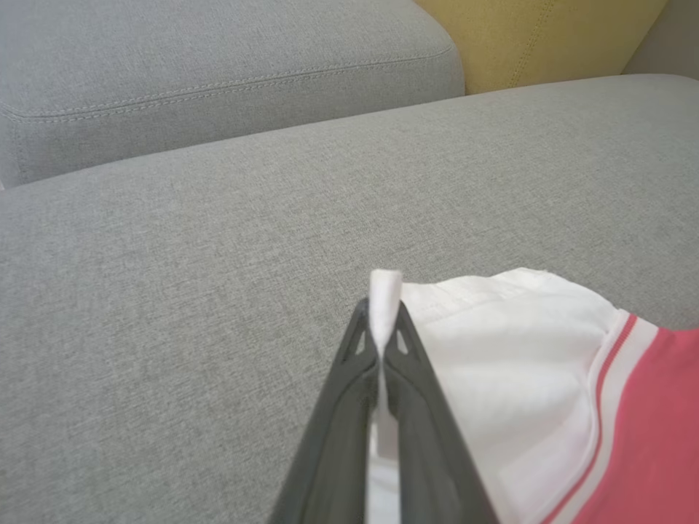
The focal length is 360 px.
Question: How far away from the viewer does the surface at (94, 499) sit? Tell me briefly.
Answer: The surface at (94, 499) sits 11.7 cm from the camera.

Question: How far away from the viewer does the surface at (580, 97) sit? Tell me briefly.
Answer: The surface at (580, 97) sits 33.8 cm from the camera.

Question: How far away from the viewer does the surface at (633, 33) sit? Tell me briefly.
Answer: The surface at (633, 33) sits 51.6 cm from the camera.

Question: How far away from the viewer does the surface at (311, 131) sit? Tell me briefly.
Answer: The surface at (311, 131) sits 26.9 cm from the camera.

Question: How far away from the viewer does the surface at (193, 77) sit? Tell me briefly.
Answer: The surface at (193, 77) sits 35.4 cm from the camera.

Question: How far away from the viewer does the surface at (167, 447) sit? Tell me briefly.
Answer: The surface at (167, 447) sits 12.8 cm from the camera.

